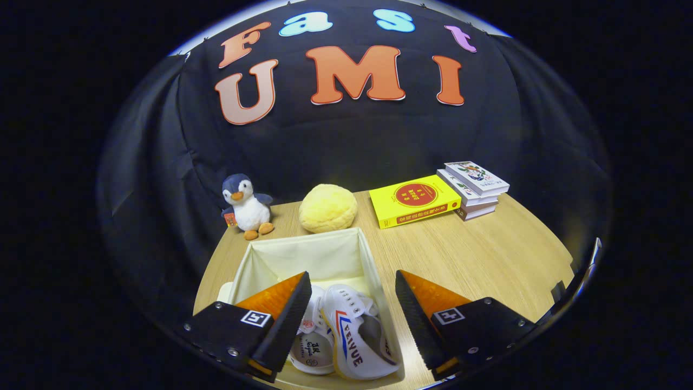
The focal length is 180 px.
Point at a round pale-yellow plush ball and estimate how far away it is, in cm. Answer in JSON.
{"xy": [327, 208], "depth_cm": 44.2}
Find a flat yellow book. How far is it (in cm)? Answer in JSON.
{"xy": [413, 200], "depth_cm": 50.5}
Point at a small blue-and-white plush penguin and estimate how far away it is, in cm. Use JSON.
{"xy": [245, 205], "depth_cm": 47.8}
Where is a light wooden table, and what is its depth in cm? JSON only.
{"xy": [477, 254], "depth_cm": 34.9}
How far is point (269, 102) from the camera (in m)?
0.52
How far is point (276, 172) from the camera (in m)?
0.72
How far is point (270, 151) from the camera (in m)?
0.66
